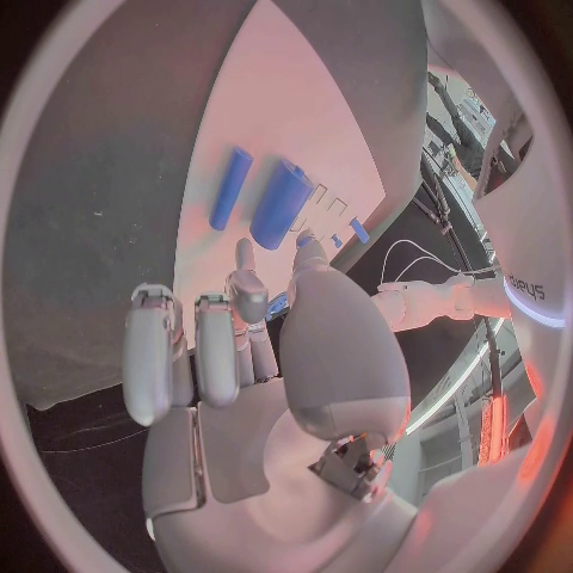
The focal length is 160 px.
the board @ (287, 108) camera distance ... 0.08 meters.
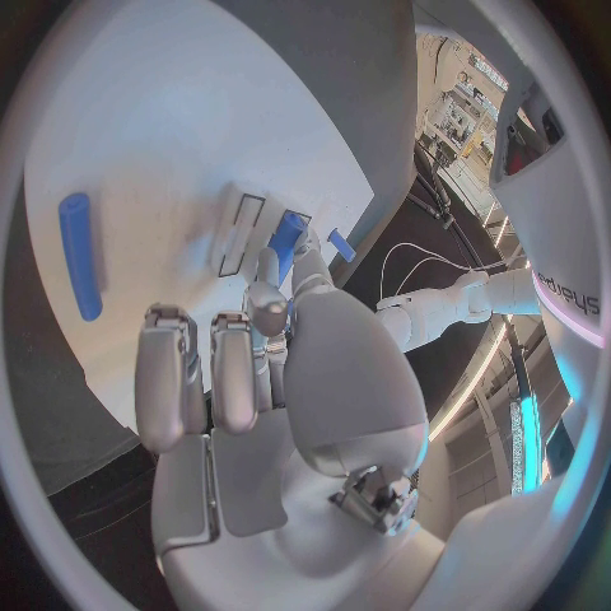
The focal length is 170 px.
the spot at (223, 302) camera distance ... 0.16 meters.
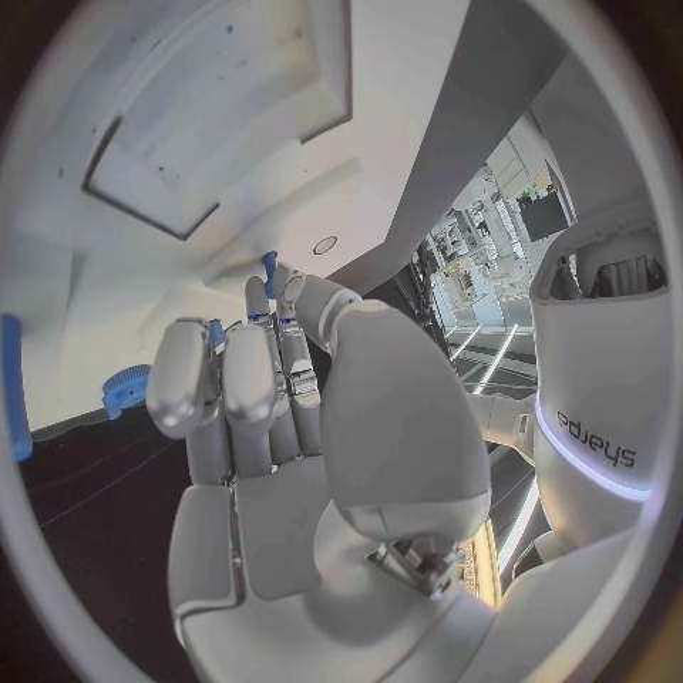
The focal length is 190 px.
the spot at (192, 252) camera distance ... 0.08 meters.
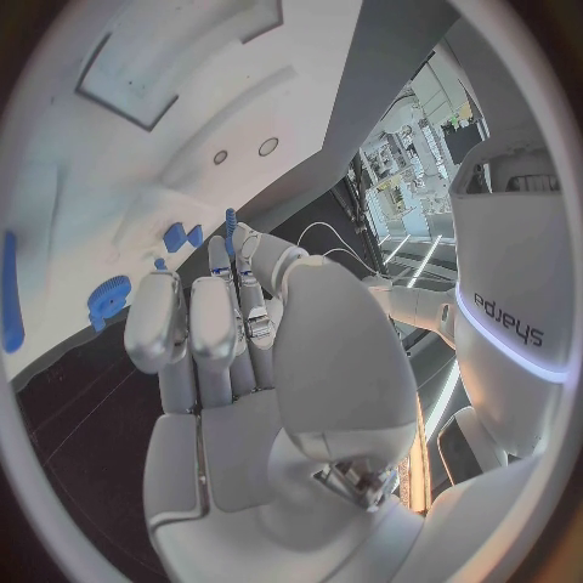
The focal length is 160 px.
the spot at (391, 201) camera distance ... 2.47 meters.
